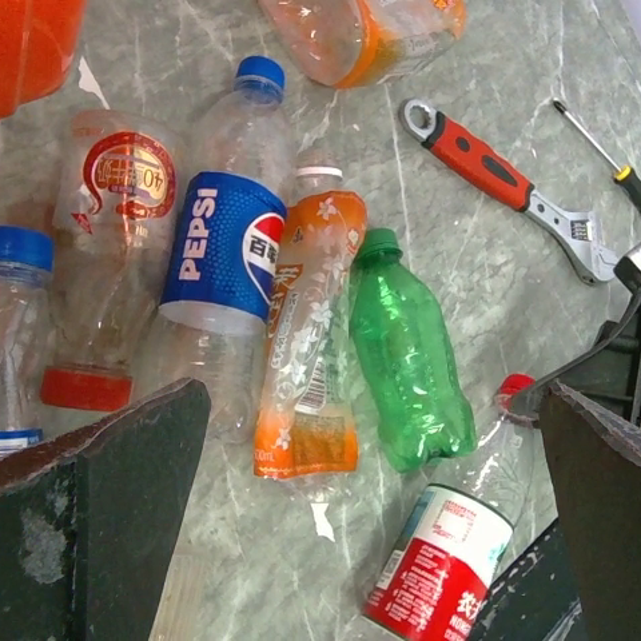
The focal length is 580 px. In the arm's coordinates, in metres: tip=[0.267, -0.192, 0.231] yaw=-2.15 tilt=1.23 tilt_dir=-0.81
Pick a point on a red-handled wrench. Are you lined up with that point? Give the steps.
Red-handled wrench: at (441, 134)
Where the gripper would land if lowered straight down: (181, 441)
Gap right in the picture ≈ 0.168 m
Gap up in the picture ≈ 0.246 m
Picture right, in the arm's axes = (cos(yaw), sin(yaw)) = (cos(-2.15), sin(-2.15)) = (-0.547, -0.837)
Picture up, in the arm's axes = (-sin(yaw), cos(yaw)) = (0.837, -0.547)
Move = gap right × picture right + gap up × picture up = 0.168 × (-0.547, -0.837) + 0.246 × (0.837, -0.547) = (0.114, -0.275) m
New position = tip + move = (0.267, -0.192) + (0.114, -0.275) = (0.381, -0.467) m
Distance to move = √(0.114² + (-0.275)²) = 0.298 m
Lined up (within 0.02 m)? 0.298 ≥ 0.02, so no
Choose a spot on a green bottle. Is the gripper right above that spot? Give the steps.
Green bottle: at (398, 330)
Where the gripper would land if lowered straight down: (181, 441)
Gap right in the picture ≈ 0.112 m
Gap up in the picture ≈ 0.071 m
Picture right, in the arm's axes = (cos(yaw), sin(yaw)) = (cos(-2.15), sin(-2.15)) = (-0.547, -0.837)
Picture up, in the arm's axes = (-sin(yaw), cos(yaw)) = (0.837, -0.547)
Move = gap right × picture right + gap up × picture up = 0.112 × (-0.547, -0.837) + 0.071 × (0.837, -0.547) = (-0.002, -0.133) m
New position = tip + move = (0.267, -0.192) + (-0.002, -0.133) = (0.265, -0.325) m
Distance to move = √((-0.002)² + (-0.133)²) = 0.133 m
Lined up (within 0.02 m)? 0.133 ≥ 0.02, so no
